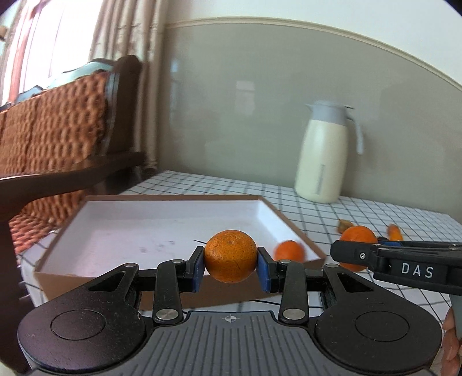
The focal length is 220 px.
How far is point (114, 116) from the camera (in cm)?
53.9
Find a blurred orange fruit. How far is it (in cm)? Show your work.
Pixel: (289, 251)
Edges: (274, 249), (305, 252)
Size in pixels = √((305 - 274)² + (252 - 249)²) = 31 px
Actual size ≈ 4.1 cm
Depth = focal length × actual size / size in pixels = 220 × 4.1 / 31 = 29.1 cm
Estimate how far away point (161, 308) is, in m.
0.063
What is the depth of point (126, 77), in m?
0.537
